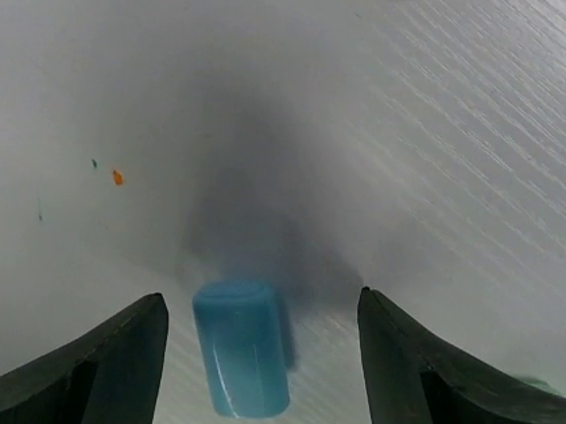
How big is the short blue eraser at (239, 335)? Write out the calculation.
Real span ≈ 4.1 cm
Endpoints: (232, 280), (252, 418)
Apparent span = √((252 - 232)² + (418 - 280)²) = 139 px
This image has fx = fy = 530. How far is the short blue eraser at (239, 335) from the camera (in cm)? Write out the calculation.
Depth = focal length × real span / apparent span = 530 × 4.1 / 139 = 15.6 cm
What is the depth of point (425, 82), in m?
0.132
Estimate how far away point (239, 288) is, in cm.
14.7
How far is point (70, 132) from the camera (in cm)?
15.1
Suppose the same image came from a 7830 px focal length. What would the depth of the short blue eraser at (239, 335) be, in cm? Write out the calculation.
Depth = focal length × real span / apparent span = 7830 × 4.1 / 139 = 231.0 cm
